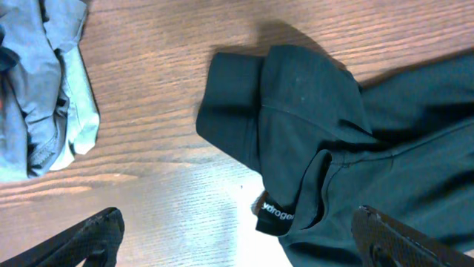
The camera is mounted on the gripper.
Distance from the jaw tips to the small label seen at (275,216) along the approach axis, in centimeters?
14.2 cm

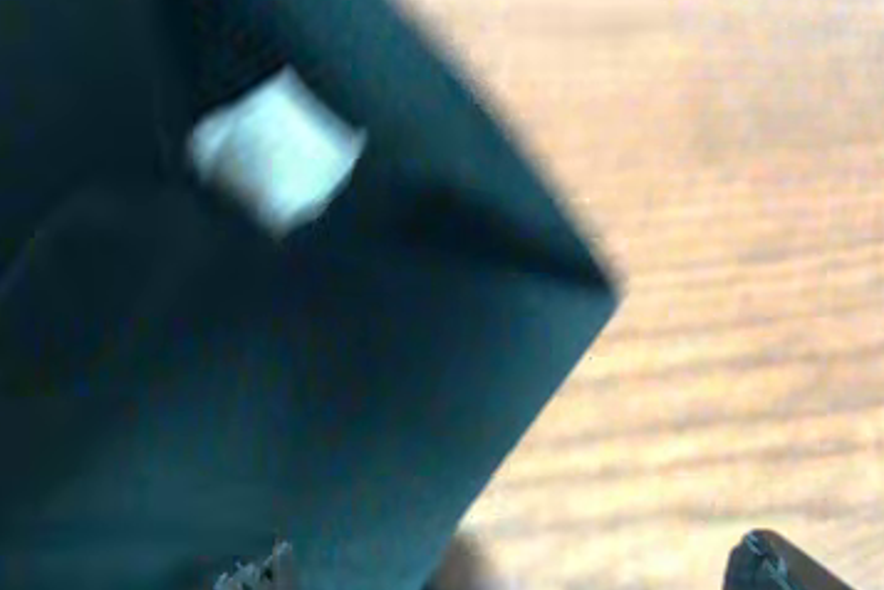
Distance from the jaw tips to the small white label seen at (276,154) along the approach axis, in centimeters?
12.5 cm

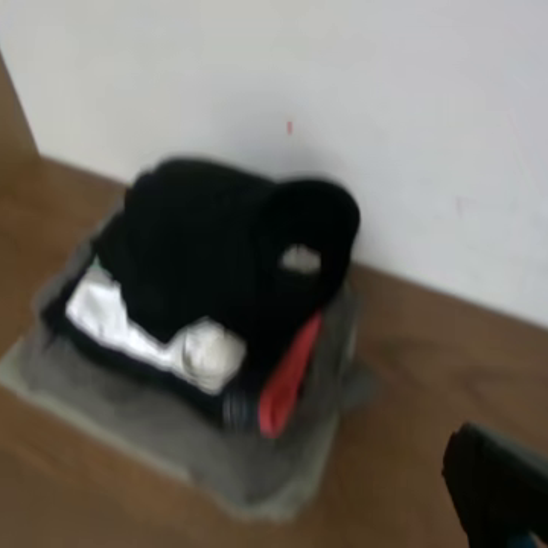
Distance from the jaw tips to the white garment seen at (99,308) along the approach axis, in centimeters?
32.9 cm

